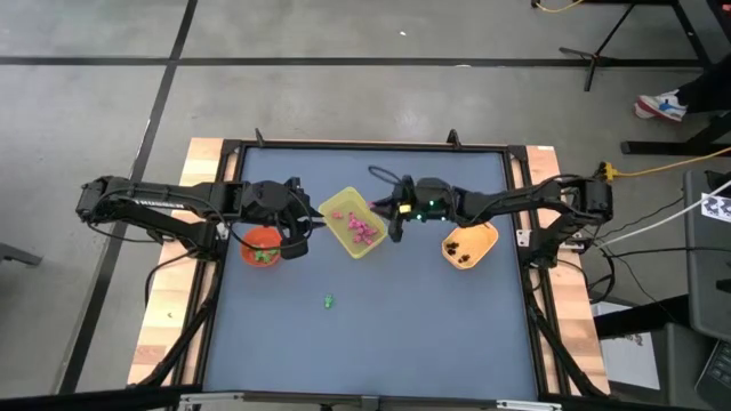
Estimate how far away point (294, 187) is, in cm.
77.2
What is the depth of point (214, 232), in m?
0.948
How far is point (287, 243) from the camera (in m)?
0.802
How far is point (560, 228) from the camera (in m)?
0.806
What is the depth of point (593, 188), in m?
0.691
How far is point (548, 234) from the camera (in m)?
0.869
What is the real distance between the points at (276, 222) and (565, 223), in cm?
62.1
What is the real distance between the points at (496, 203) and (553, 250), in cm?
23.8
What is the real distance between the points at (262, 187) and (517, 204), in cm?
51.3
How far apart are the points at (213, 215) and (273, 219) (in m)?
0.122
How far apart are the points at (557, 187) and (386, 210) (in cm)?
38.7
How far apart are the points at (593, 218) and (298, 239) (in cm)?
58.2
